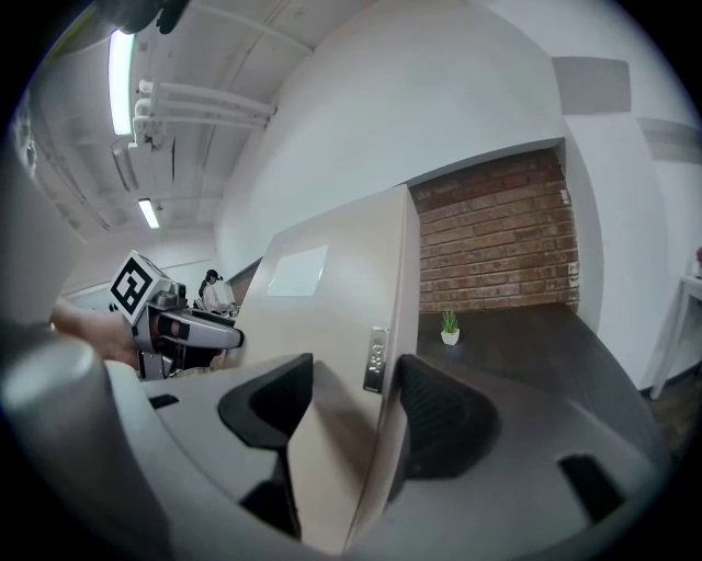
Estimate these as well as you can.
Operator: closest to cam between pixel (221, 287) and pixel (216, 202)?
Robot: pixel (216, 202)
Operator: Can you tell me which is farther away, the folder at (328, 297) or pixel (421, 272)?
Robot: pixel (421, 272)
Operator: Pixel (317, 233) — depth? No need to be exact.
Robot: roughly 158 millimeters
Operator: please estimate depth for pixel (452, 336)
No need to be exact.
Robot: roughly 515 millimeters
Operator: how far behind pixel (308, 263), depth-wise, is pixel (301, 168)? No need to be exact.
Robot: roughly 900 millimeters
